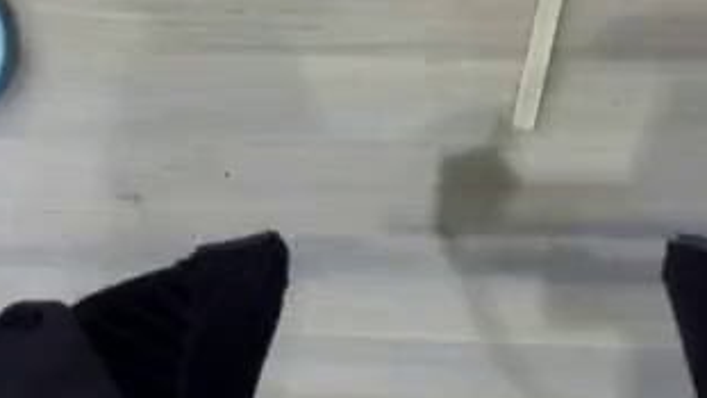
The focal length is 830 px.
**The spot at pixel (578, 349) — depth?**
Roughly 16.2 inches.

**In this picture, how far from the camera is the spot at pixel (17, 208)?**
That's 18.5 inches.

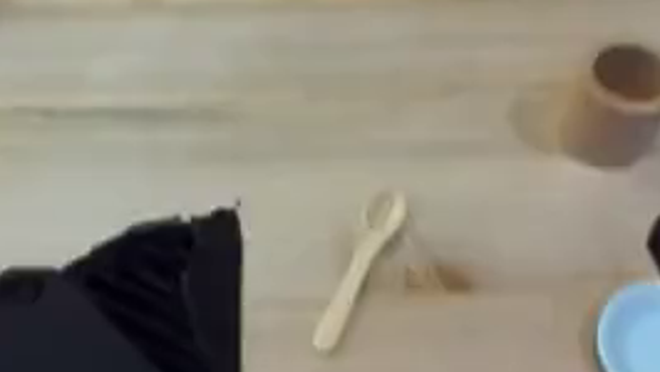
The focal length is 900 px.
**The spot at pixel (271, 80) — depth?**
Roughly 23.1 inches.

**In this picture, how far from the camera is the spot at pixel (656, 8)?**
That's 25.3 inches.

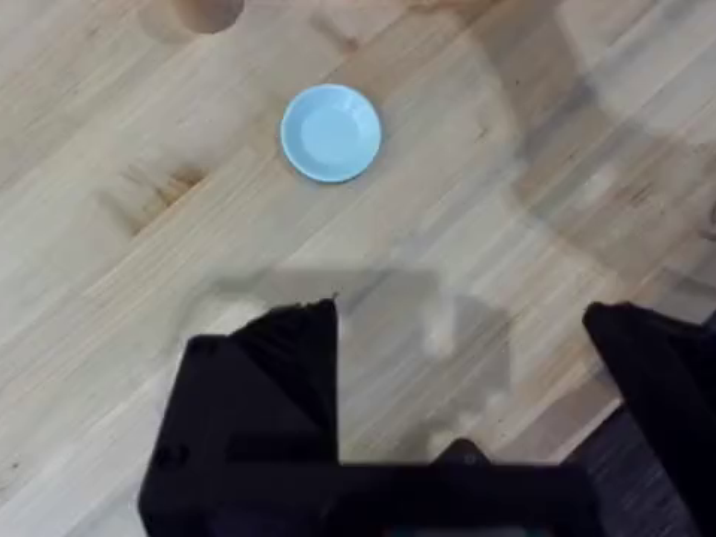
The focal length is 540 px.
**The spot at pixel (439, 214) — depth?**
Roughly 17.5 inches.

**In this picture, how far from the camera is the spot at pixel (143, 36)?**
That's 16.9 inches.

